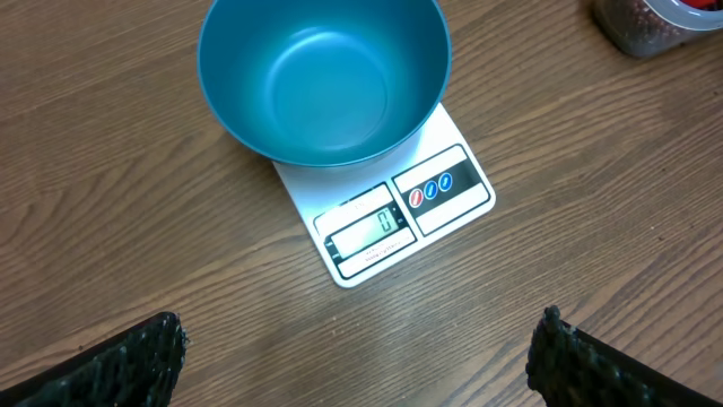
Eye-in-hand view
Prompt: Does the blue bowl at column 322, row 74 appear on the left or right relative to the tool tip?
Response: left

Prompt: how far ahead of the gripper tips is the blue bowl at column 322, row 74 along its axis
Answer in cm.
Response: 25.3 cm

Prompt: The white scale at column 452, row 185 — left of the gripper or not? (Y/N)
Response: N

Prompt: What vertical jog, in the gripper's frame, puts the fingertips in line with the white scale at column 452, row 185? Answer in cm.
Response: 4.9 cm down

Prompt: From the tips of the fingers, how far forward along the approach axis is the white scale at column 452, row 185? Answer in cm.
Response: 21.2 cm

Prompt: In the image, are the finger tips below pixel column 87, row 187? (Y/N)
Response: Y

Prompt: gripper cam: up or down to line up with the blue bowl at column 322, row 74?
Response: up

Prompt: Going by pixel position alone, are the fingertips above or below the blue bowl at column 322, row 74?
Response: below

